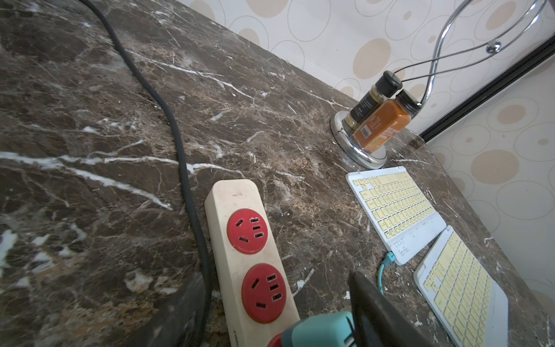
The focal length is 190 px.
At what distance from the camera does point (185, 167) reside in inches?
7.73

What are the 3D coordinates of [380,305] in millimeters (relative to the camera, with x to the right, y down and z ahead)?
(39, 46, 71)

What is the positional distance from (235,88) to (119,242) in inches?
10.13

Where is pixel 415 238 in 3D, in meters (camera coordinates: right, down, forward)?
(0.239, 0.105, 0.330)

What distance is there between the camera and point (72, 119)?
0.569 feet

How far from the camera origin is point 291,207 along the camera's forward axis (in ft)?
0.794

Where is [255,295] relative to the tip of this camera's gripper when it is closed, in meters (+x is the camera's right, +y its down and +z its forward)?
(-0.014, 0.032, 0.044)

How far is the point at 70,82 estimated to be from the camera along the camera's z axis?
191 mm

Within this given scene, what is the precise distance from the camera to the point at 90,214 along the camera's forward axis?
0.471 feet

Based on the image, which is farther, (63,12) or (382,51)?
(382,51)

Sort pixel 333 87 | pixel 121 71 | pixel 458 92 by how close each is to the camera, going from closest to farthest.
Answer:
pixel 121 71 → pixel 333 87 → pixel 458 92

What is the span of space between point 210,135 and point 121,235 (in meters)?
0.134

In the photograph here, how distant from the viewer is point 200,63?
312 mm

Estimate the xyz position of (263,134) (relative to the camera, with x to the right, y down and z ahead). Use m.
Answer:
(-0.018, -0.053, 0.292)

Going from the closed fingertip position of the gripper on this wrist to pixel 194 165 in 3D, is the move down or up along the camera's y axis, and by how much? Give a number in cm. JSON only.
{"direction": "up", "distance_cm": 5.8}

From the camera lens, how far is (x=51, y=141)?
6.18 inches

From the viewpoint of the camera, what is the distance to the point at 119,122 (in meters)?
0.193

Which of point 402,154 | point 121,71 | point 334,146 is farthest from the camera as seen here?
point 402,154

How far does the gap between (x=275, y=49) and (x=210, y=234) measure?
49.8 centimetres

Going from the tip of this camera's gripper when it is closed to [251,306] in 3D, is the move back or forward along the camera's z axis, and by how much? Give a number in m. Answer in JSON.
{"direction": "forward", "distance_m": 0.039}

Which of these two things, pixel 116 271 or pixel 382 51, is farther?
pixel 382 51

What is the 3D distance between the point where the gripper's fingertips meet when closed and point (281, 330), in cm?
6.9

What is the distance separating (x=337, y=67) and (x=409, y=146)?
1.058 feet

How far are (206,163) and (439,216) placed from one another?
1.627ft

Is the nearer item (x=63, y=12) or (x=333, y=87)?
(x=63, y=12)

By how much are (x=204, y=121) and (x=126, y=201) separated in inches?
5.00

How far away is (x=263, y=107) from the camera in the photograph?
333mm
